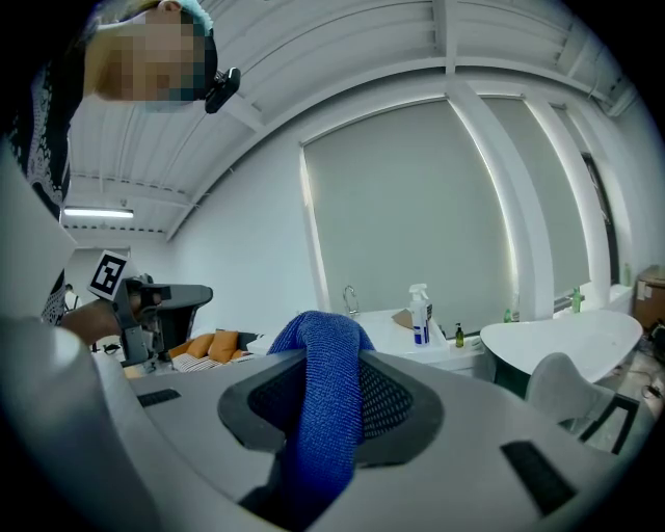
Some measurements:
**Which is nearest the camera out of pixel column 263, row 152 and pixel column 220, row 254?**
Pixel column 263, row 152.

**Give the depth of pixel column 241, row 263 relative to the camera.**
~1.55 meters.

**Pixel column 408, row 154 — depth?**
~0.98 meters.

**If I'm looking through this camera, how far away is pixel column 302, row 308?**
~1.26 meters.

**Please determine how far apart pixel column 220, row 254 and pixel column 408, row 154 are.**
~2.24 meters.

